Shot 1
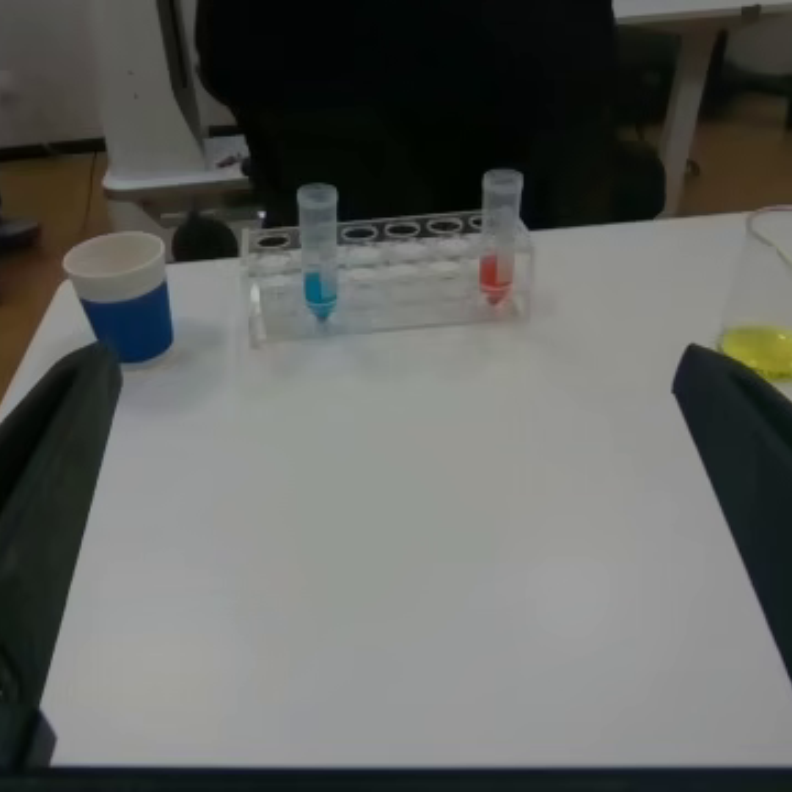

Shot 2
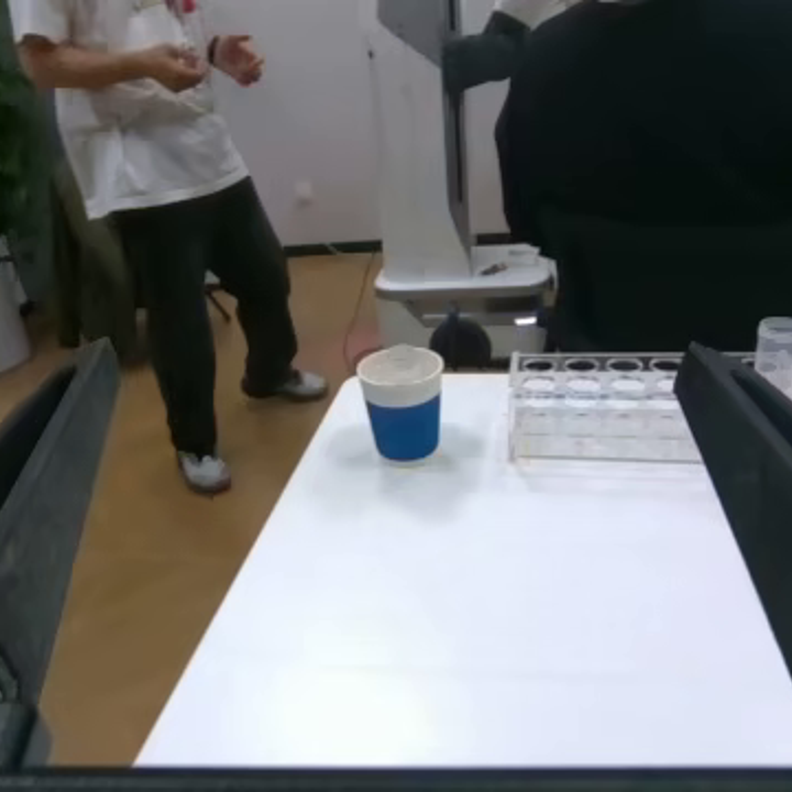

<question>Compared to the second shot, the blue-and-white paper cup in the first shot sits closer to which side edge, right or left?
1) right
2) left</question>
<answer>2</answer>
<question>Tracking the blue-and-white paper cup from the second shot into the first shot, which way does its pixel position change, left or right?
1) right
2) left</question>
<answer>2</answer>
